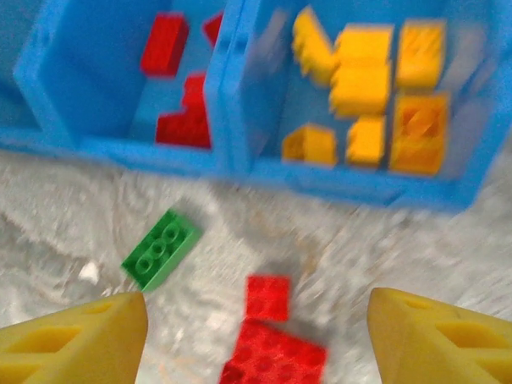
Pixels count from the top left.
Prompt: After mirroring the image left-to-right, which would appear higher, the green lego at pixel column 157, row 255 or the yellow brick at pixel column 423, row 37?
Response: The yellow brick.

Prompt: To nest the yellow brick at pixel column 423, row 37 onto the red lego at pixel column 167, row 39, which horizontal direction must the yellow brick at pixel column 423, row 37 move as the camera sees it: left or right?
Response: Left.

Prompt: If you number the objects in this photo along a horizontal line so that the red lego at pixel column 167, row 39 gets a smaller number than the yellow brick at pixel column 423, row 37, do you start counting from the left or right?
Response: Left.

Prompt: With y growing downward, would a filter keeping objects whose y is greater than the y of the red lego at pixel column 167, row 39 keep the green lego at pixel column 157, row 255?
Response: Yes.

